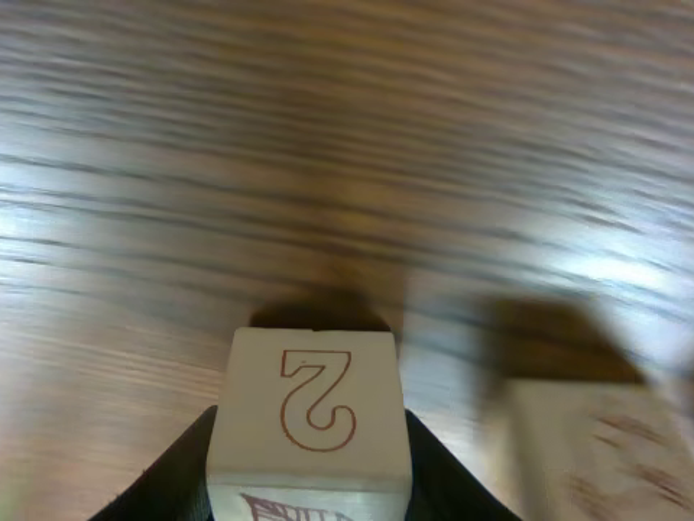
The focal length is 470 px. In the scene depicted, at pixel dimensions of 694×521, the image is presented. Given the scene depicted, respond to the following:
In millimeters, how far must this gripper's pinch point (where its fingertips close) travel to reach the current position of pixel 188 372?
30

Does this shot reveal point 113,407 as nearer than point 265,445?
No

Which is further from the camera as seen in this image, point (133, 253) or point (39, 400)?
point (39, 400)

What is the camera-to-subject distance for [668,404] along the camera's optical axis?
10.1 cm

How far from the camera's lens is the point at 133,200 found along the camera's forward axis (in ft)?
0.254

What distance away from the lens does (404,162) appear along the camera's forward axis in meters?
0.072

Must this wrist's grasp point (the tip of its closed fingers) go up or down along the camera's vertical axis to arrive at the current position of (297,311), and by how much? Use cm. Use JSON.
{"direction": "up", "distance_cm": 2.5}

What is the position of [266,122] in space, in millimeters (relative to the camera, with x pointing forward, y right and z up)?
(69, -12, 20)

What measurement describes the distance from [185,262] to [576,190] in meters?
0.066

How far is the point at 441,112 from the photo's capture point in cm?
6.7

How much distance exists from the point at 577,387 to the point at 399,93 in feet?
0.225

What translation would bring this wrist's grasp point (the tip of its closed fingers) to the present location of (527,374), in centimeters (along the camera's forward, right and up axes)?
(0.4, 4.5, 1.1)

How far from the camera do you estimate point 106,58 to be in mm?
64

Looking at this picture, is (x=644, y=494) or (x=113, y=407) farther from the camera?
(x=113, y=407)

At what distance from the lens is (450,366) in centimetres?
9.8

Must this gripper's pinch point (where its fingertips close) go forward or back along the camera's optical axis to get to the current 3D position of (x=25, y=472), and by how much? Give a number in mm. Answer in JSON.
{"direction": "forward", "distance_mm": 41}

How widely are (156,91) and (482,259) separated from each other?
0.058 m

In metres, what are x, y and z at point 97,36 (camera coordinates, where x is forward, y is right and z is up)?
(0.062, -0.035, 0.031)

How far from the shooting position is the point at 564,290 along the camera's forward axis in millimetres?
85

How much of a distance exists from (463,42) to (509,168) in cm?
2.0

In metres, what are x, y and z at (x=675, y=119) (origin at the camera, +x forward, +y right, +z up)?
(0.067, 0.044, 0.019)

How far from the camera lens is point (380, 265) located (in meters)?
0.083

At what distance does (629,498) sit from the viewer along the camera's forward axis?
0.080 metres

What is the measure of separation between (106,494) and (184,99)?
0.435ft

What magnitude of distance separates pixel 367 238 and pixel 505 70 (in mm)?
32
